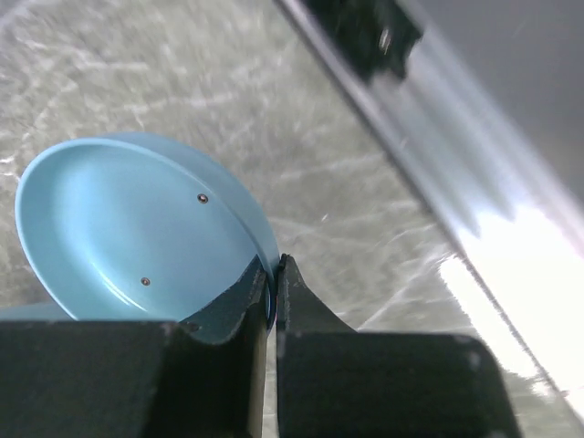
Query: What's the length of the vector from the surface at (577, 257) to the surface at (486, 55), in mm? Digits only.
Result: 183
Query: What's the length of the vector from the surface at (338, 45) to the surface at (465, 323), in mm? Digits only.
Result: 266
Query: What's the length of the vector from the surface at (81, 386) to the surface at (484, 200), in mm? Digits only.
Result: 320
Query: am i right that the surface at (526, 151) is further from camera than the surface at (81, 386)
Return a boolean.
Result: True
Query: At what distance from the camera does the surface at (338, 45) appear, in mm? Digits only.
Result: 325
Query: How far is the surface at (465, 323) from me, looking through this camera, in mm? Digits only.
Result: 288
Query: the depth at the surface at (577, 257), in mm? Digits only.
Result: 278
